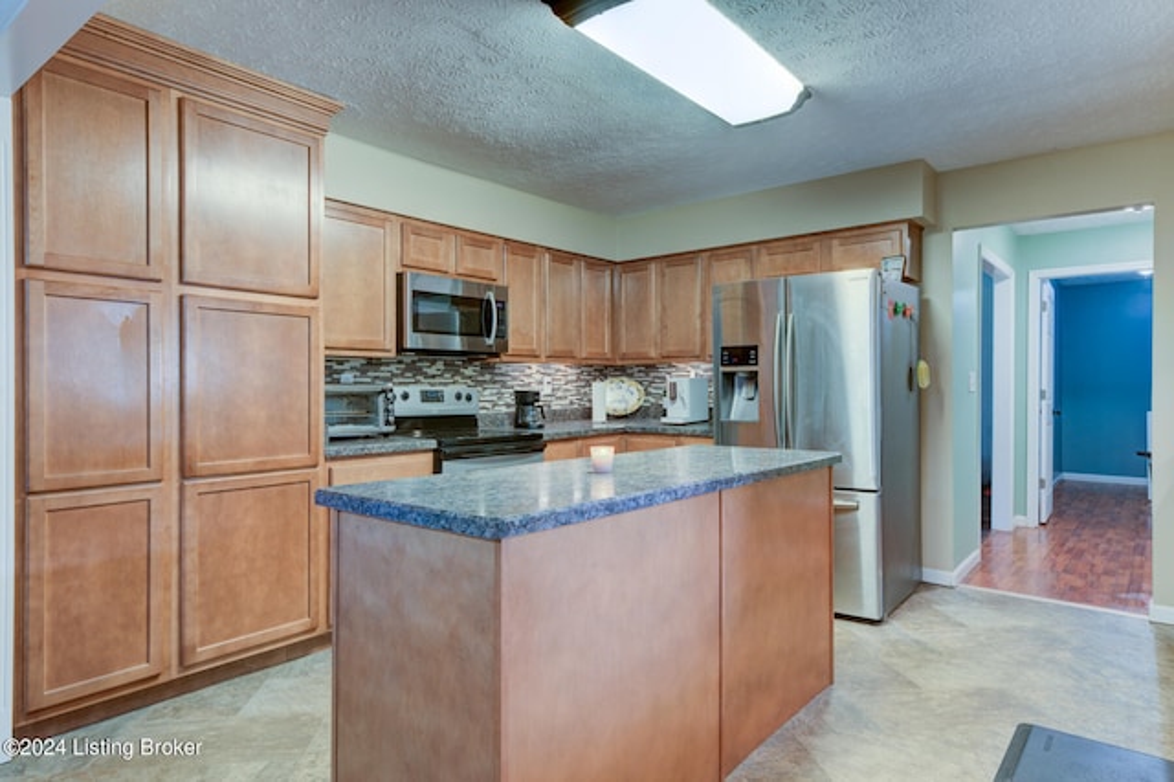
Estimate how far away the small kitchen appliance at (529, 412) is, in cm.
456.2
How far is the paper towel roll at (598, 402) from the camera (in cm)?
527.0
